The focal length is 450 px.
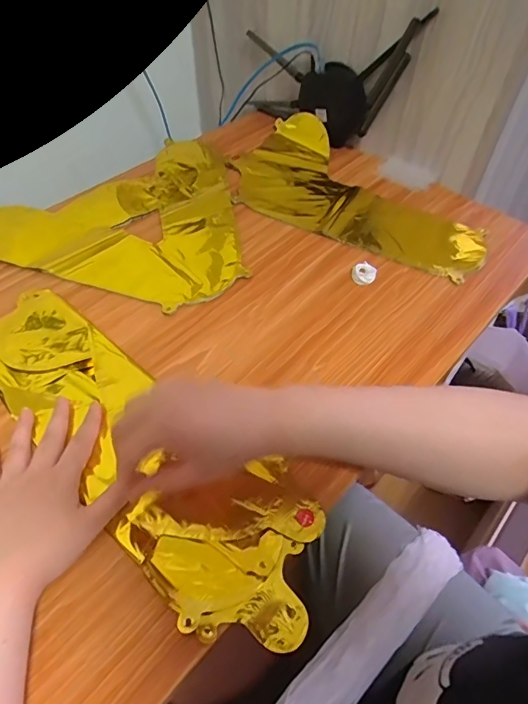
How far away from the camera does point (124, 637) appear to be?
1.040 feet

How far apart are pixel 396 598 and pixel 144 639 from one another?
315mm

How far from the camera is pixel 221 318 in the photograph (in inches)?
20.17

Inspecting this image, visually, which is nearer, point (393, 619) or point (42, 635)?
point (42, 635)

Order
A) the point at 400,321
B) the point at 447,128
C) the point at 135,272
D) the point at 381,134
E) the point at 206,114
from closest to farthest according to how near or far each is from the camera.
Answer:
the point at 400,321, the point at 135,272, the point at 447,128, the point at 381,134, the point at 206,114

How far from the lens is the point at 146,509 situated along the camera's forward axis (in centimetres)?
37.6

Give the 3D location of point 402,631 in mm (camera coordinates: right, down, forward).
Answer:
(152, 307, 499)

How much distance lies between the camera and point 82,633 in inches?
12.55

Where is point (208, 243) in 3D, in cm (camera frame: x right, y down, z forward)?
(-7.2, -14.0, 57.7)

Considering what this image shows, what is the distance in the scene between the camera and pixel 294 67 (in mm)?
712

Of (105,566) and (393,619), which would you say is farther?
(393,619)

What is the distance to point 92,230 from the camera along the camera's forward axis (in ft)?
1.93

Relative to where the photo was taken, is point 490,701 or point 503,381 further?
point 503,381

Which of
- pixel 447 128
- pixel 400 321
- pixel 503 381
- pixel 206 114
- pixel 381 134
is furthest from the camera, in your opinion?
pixel 503 381

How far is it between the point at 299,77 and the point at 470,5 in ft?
0.89

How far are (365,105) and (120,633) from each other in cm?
71.5

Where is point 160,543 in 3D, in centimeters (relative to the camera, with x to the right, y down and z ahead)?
(-8.4, 15.3, 36.0)

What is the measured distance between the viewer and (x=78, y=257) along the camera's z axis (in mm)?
560

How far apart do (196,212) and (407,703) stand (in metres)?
0.59

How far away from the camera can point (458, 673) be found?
1.073 ft

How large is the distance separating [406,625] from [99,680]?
34.4 centimetres

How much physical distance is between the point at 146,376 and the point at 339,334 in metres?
0.21

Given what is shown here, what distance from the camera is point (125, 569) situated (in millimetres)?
346
